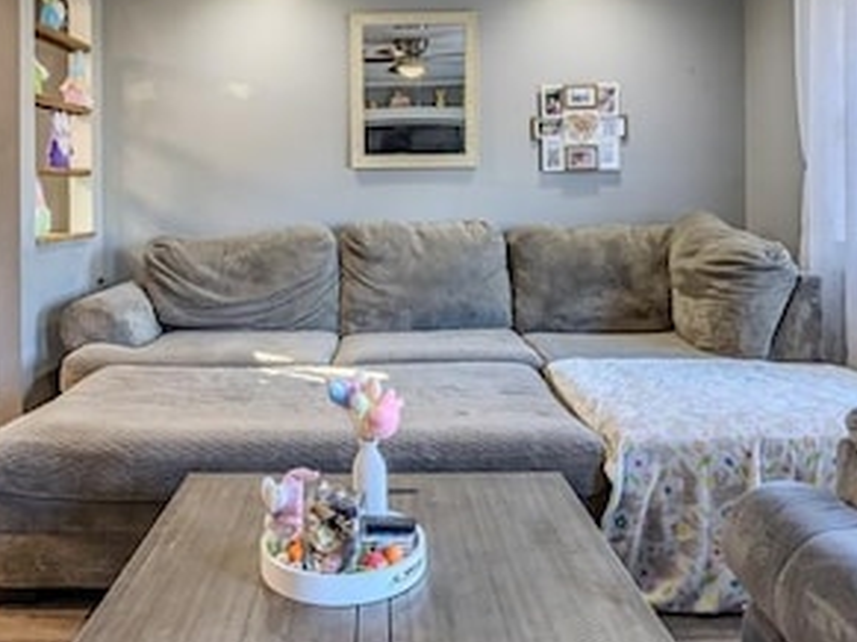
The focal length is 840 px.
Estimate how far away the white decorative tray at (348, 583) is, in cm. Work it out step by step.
Edges: (260, 574), (428, 565)
True size ≈ 29.4 cm
Apparent size = √((428 − 260)² + (574 − 565)²) = 168 px
Distance from the camera = focal length × true size ÷ apparent size = 840 × 29.4 ÷ 168 = 147.0 cm
